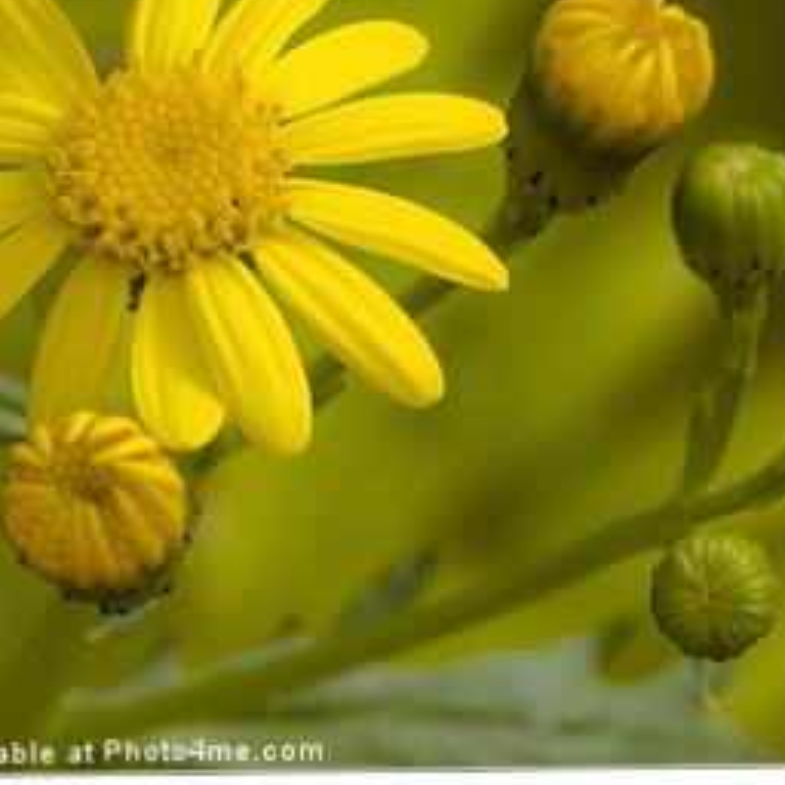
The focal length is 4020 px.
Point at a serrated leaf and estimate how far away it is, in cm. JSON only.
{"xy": [498, 719], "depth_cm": 13.5}
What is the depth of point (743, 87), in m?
0.176
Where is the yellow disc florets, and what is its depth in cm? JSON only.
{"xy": [170, 167], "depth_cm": 12.6}
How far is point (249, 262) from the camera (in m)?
0.127
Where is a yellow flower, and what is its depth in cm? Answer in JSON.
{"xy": [173, 197], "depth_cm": 12.6}
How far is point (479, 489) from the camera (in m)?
0.166
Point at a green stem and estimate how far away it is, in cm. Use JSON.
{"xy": [458, 608], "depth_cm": 12.7}
